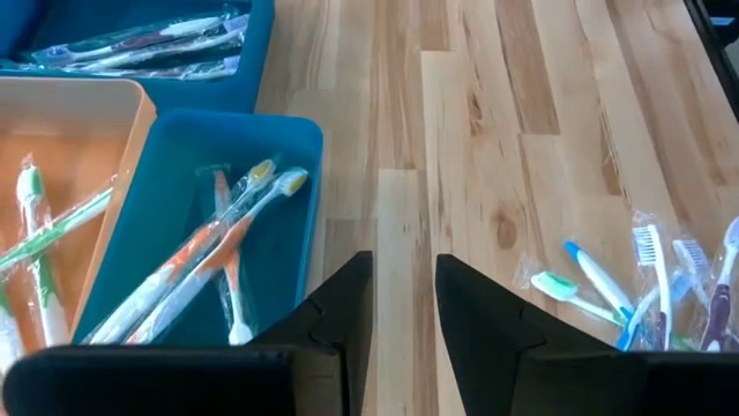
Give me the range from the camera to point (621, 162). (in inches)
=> The camera is 13.6 inches from point (621, 162).
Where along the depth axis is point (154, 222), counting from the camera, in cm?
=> Point (154, 222) sits about 26.7 centimeters away.
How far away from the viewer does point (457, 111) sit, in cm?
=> The camera is 36.3 centimeters from point (457, 111).
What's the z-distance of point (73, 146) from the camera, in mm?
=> It's about 331 millimeters away.
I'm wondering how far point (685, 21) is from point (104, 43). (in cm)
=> Straight line: 62.8 centimeters.
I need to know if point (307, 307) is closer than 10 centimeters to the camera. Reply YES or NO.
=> YES
